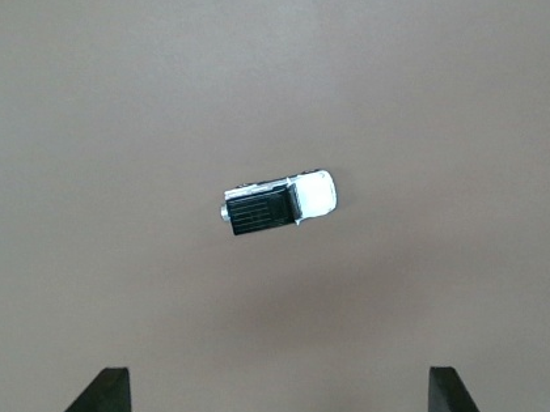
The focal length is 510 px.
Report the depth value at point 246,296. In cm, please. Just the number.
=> 63.6
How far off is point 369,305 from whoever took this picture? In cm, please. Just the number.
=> 63.0
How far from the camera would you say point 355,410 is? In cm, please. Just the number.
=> 66.0
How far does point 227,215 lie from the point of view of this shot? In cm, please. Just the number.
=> 57.6
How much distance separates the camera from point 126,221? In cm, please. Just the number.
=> 62.3
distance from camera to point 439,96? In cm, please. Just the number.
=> 57.2
